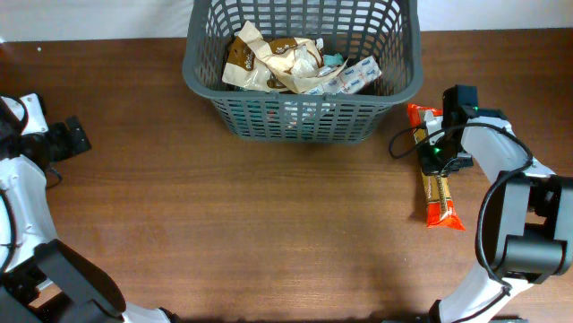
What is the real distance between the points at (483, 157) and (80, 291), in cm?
55.8
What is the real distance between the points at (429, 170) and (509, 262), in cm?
35.9
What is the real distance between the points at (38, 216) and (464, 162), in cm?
75.4
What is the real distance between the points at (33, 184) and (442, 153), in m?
0.693
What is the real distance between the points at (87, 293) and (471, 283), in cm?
50.9
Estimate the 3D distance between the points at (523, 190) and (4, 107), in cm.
73.3
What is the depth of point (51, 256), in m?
0.422
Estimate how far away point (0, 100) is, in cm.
62.0
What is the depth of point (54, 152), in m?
0.705
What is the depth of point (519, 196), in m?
0.487
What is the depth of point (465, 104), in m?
0.752
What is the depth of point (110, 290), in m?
0.483
